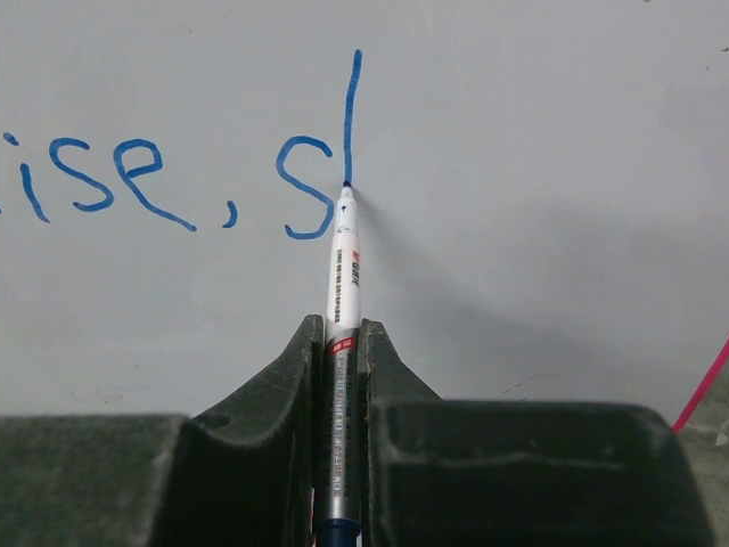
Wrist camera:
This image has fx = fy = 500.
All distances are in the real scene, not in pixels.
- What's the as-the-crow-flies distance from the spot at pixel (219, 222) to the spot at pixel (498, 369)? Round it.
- approximately 16 cm
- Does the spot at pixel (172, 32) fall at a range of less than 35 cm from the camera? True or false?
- true
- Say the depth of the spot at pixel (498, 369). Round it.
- approximately 26 cm
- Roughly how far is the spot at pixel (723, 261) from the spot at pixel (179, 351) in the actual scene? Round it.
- approximately 26 cm
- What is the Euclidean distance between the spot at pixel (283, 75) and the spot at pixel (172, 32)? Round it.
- approximately 4 cm
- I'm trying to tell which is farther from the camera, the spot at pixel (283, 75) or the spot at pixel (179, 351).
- the spot at pixel (179, 351)
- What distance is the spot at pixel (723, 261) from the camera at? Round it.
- approximately 23 cm
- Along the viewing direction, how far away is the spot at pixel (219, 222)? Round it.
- approximately 20 cm
